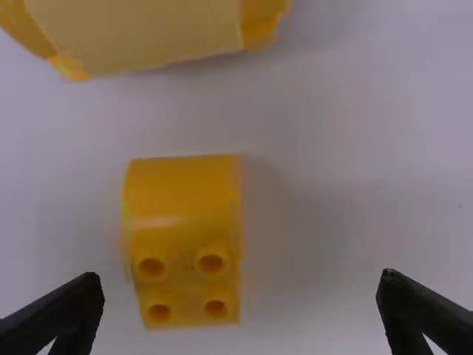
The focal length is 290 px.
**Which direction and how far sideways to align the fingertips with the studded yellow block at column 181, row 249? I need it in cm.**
Left: 1.5 centimetres.

